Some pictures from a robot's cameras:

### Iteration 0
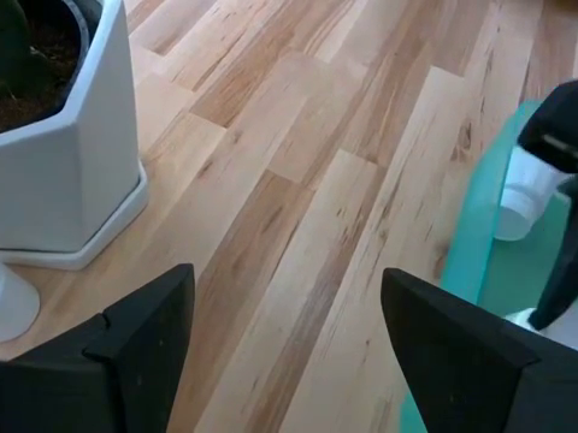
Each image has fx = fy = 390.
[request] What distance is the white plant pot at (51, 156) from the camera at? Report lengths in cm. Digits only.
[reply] 15.2
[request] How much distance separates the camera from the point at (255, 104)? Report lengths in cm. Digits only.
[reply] 33.9
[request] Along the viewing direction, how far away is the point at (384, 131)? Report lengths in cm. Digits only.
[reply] 34.8

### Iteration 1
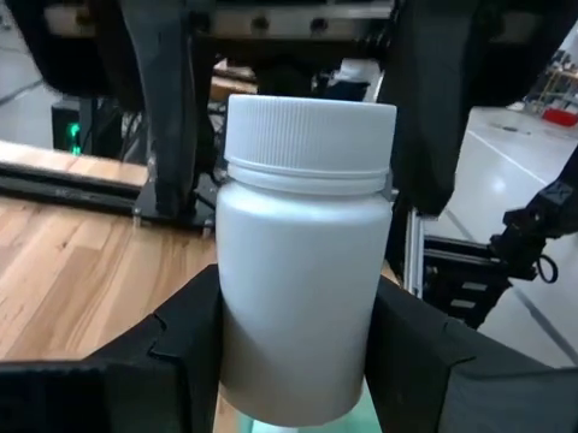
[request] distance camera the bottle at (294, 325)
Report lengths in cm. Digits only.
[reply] 7.9
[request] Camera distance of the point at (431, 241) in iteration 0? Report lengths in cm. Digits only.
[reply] 30.4
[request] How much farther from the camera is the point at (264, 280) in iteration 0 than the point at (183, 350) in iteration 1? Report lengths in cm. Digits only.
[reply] 20.7
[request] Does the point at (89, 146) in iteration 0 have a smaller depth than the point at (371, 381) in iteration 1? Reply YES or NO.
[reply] NO
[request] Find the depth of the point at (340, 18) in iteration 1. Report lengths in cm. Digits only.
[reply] 13.3
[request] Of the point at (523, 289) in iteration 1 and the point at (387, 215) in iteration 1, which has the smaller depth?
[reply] point at (387, 215) in iteration 1
